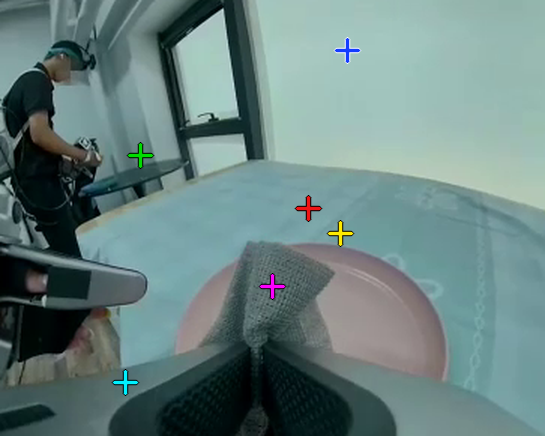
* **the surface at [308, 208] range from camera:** 19.5 in
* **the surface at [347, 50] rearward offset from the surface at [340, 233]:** 18.4 in
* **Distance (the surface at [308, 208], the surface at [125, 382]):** 18.3 in
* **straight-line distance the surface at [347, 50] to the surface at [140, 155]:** 76.6 in
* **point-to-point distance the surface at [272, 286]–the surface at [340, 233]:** 11.9 in
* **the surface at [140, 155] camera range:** 77.2 in
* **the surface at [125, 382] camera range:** 2.1 in
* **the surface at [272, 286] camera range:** 4.3 in
